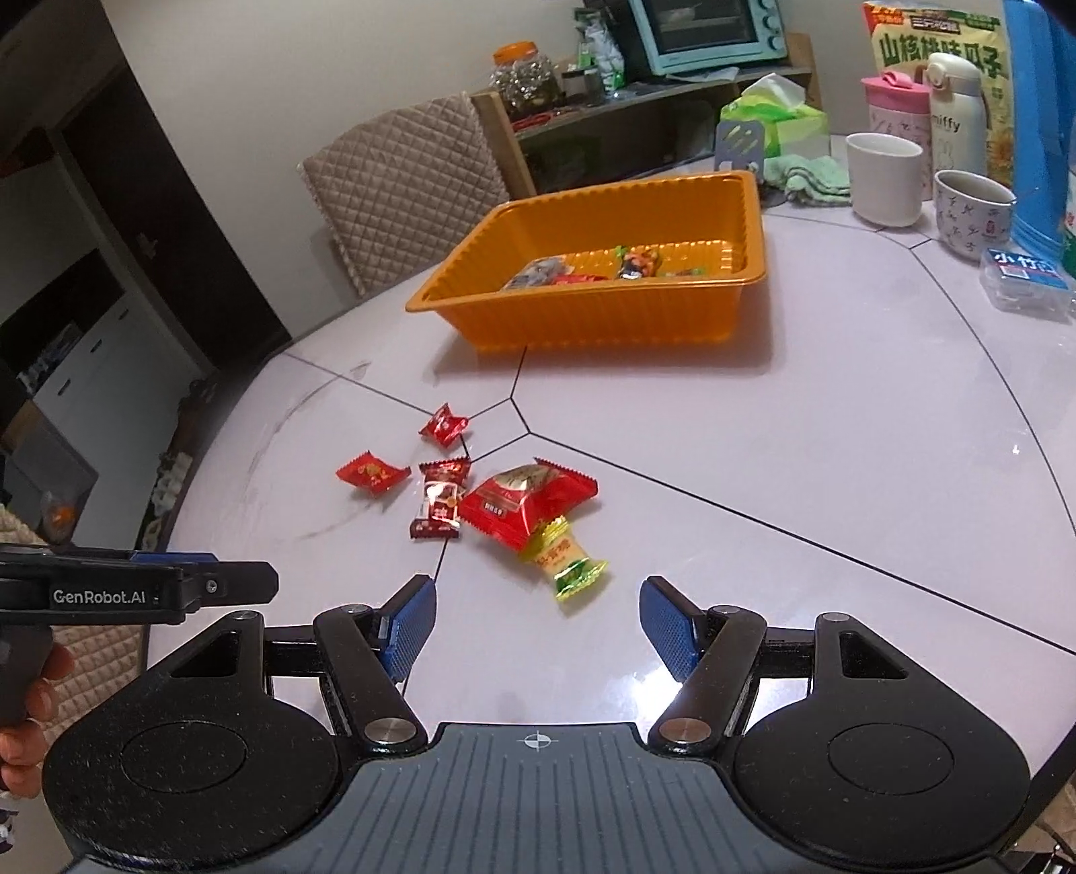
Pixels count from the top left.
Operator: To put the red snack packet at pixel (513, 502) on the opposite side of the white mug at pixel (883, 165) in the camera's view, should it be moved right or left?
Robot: right
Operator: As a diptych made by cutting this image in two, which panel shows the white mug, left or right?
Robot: right
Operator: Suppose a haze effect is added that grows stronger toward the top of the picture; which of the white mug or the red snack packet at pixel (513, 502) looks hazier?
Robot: the white mug
